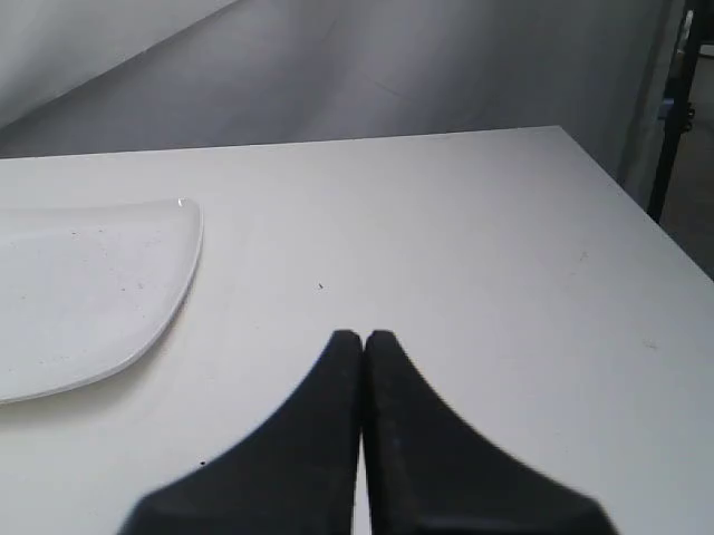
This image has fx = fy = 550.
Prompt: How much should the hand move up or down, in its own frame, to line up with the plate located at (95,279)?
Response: Down: 10.7 cm.

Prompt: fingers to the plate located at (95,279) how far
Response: Approximately 38.6 cm.

